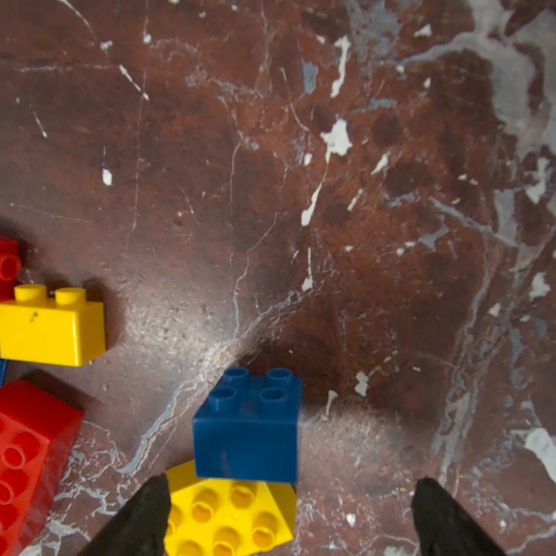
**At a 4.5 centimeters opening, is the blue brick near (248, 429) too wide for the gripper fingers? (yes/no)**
No.

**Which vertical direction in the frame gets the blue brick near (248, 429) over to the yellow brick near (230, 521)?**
Down.

